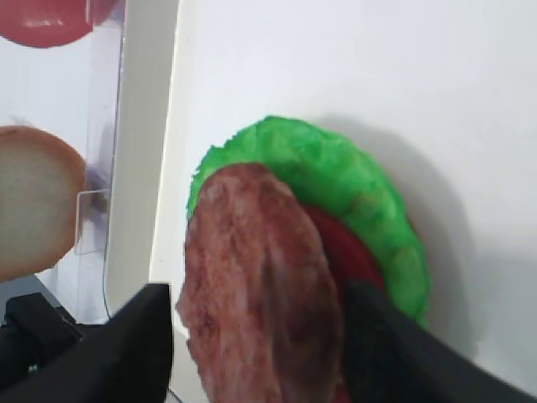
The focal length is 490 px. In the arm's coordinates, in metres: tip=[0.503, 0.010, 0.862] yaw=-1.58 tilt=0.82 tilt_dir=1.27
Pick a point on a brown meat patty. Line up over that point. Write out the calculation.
Brown meat patty: pixel (259, 309)
Where the gripper would land: (262, 312)
Offset right in the image ≈ -0.001 m
Offset up in the image ≈ 0.000 m
Image right, in the arm's axes = (cos(yaw), sin(yaw)) = (cos(-1.58), sin(-1.58)) = (-0.009, -1.000)
Image up, in the arm's axes = (-sin(yaw), cos(yaw)) = (1.000, -0.009)
Move = offset right · image right + offset up · image up = -0.001 · (-0.009, -1.000) + 0.000 · (1.000, -0.009) = (0.000, 0.001) m
Target = tip + move = (0.503, 0.010) + (0.000, 0.001) = (0.503, 0.011) m
Length of the move = √(0.000² + 0.001²) = 0.001 m
Lined up already (within 0.02 m)? 0.001 < 0.02, so yes
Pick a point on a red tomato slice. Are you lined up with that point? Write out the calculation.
Red tomato slice: pixel (350, 259)
Where the gripper would land: (262, 312)
Offset right in the image ≈ -0.001 m
Offset up in the image ≈ 0.006 m
Image right, in the arm's axes = (cos(yaw), sin(yaw)) = (cos(-1.58), sin(-1.58)) = (-0.009, -1.000)
Image up, in the arm's axes = (-sin(yaw), cos(yaw)) = (1.000, -0.009)
Move = offset right · image right + offset up · image up = -0.001 · (-0.009, -1.000) + 0.006 · (1.000, -0.009) = (0.006, 0.001) m
Target = tip + move = (0.503, 0.010) + (0.006, 0.001) = (0.509, 0.011) m
Length of the move = √(0.006² + 0.001²) = 0.006 m
Lined up (within 0.02 m)? 0.006 < 0.02, so yes
